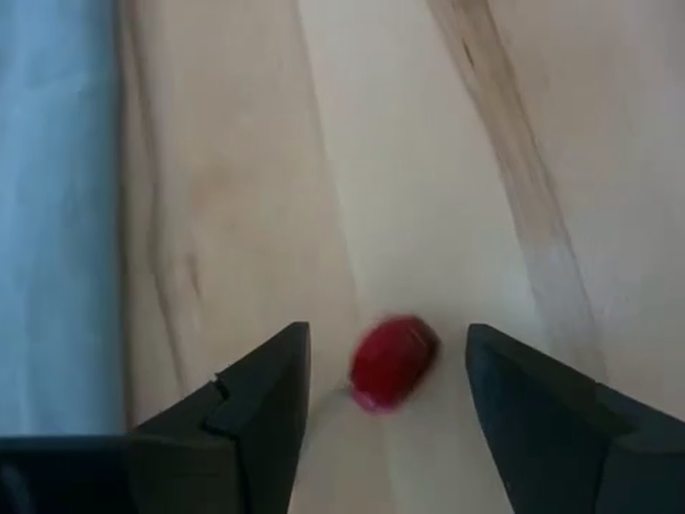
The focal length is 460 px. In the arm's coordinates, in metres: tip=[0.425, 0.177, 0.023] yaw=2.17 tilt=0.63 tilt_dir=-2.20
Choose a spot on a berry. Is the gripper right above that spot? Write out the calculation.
Berry: pixel (390, 363)
Going straight down, the gripper lands at: (390, 343)
Gap right in the image ≈ 0.000 m
Gap up in the image ≈ -0.005 m
Image right, in the arm's axes = (cos(yaw), sin(yaw)) = (cos(2.17), sin(2.17)) = (-0.564, 0.826)
Image up, in the arm's axes = (-sin(yaw), cos(yaw)) = (-0.826, -0.564)
Move = gap right * image right + gap up * image up = 0.000 * (-0.564, 0.826) + (-0.005) * (-0.826, -0.564) = (0.004, 0.003) m
Goal = tip + move = (0.425, 0.177) + (0.004, 0.003) = (0.429, 0.180) m
Distance to move = sqrt(0.004^2 + 0.003^2) = 0.005 m
Lined up (within 0.02 m)? 0.005 < 0.02, so yes
